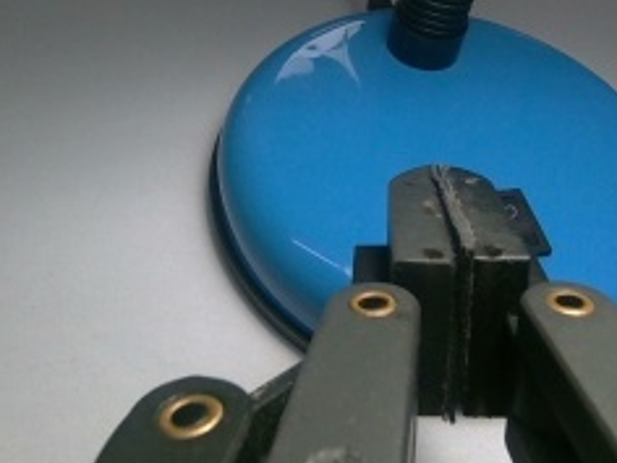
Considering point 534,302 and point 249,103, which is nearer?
point 534,302

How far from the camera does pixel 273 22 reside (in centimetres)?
23.1

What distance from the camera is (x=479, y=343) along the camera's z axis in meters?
0.077

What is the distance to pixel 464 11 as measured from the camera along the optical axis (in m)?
0.166

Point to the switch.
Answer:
(524, 228)

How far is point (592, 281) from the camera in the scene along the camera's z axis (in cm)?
13.1

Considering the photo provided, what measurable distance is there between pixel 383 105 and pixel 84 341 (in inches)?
3.95

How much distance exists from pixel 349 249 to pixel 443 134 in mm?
49

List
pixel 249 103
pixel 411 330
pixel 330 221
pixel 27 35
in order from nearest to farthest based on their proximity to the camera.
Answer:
pixel 411 330 < pixel 330 221 < pixel 249 103 < pixel 27 35

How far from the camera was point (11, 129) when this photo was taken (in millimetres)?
186

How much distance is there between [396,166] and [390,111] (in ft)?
0.073

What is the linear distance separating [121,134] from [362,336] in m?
0.144

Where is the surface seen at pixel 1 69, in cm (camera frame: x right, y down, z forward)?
(-10.3, -5.5, 20.3)

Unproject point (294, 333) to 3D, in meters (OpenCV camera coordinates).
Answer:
(-0.003, 0.025, 0.143)

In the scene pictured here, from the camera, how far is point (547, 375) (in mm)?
62

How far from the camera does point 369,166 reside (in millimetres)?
151

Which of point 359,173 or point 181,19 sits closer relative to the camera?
point 359,173

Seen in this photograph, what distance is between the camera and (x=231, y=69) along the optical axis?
211mm
